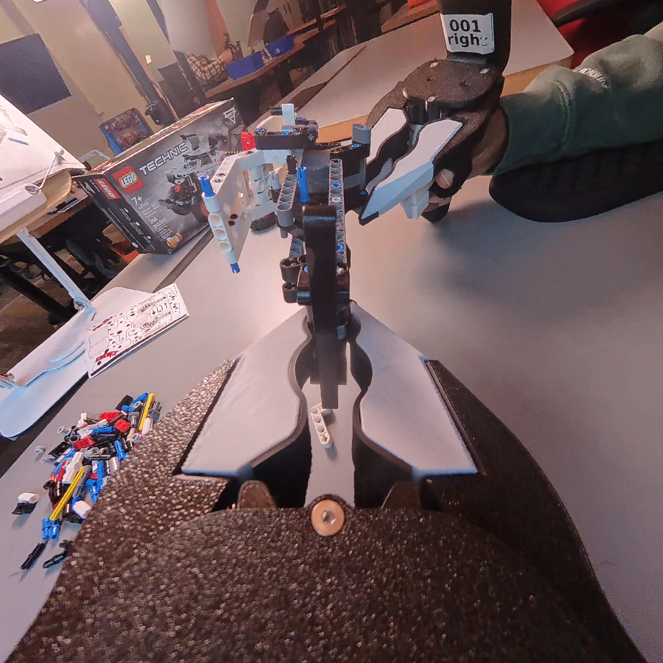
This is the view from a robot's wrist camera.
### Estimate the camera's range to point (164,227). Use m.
0.491 m

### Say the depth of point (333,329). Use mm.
107 mm

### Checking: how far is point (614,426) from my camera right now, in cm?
15.8 cm

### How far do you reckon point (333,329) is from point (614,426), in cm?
17.4 cm

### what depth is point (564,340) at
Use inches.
7.8 in

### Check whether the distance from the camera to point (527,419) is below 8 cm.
no

